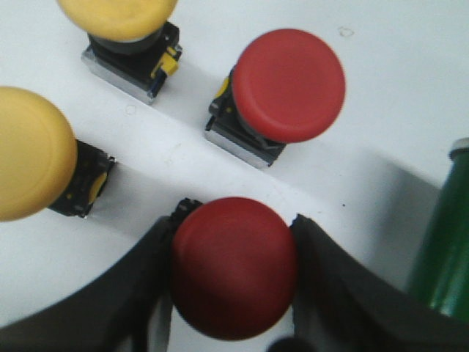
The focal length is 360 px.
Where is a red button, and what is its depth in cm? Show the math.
Location: (289, 81)
Edge pixels: (238, 60), (339, 111)
Apparent size = sqrt((339 - 238)^2 + (111 - 60)^2) = 113 px
Physical size: about 3.8 cm
Depth = focal length * physical size / apparent size = 360 * 3.8 / 113 = 12.1 cm
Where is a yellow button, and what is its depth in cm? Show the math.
Location: (38, 143)
Edge pixels: (38, 95), (38, 210)
Apparent size = 210 - 95 = 115 px
Physical size: about 3.3 cm
Depth = focal length * physical size / apparent size = 360 * 3.3 / 115 = 10.3 cm
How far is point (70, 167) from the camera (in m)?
0.105
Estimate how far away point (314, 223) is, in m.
0.114
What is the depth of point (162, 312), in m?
0.100
